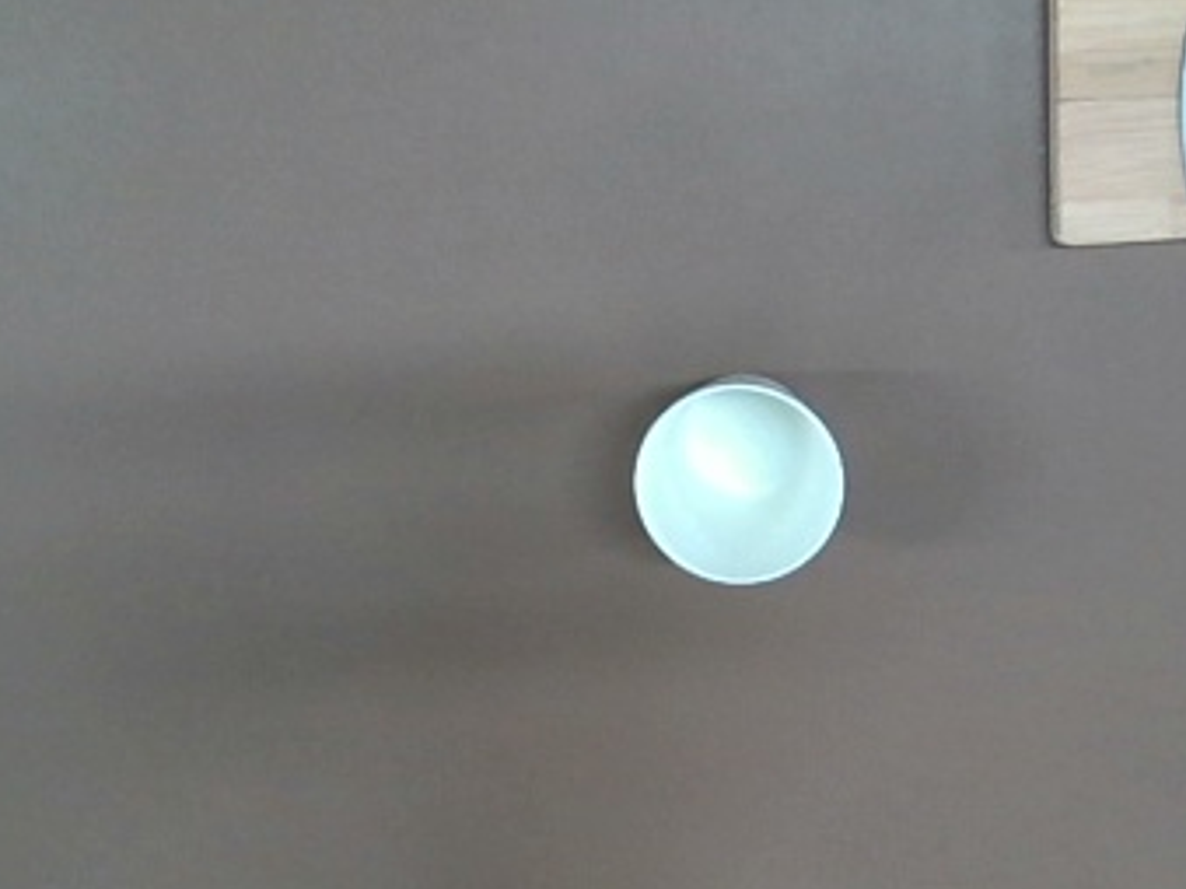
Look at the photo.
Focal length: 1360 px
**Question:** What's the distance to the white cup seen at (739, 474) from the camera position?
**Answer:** It's roughly 56.3 cm from the lens.

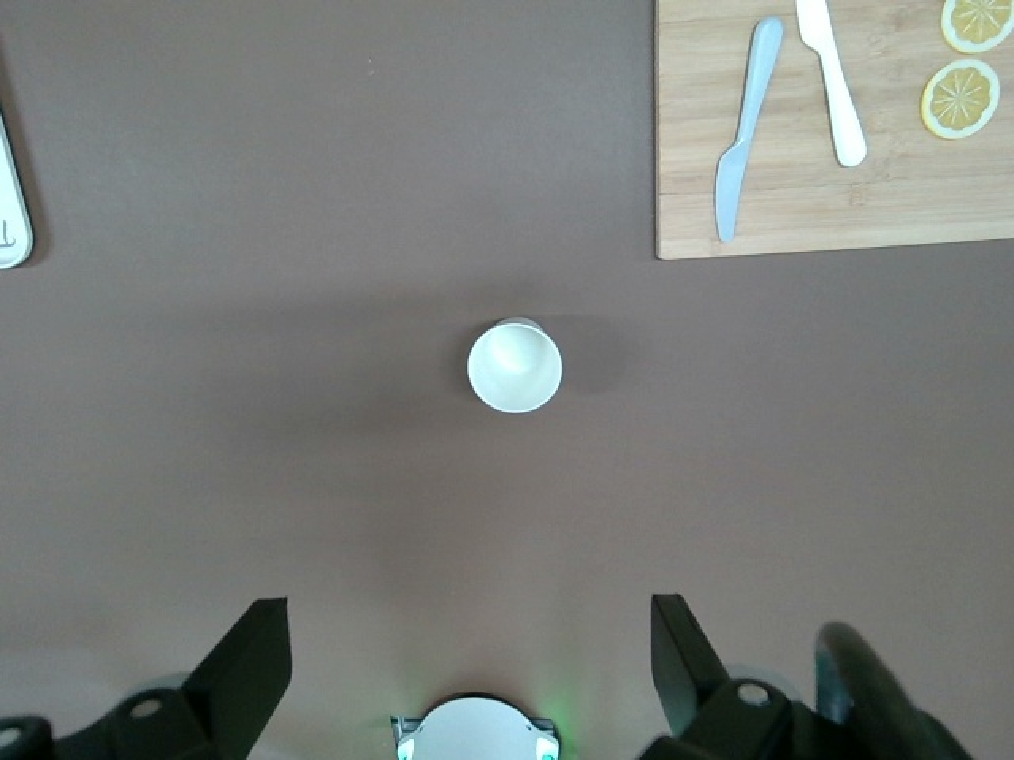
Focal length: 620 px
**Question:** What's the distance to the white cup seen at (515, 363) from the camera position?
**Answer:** It's roughly 56.6 cm from the lens.

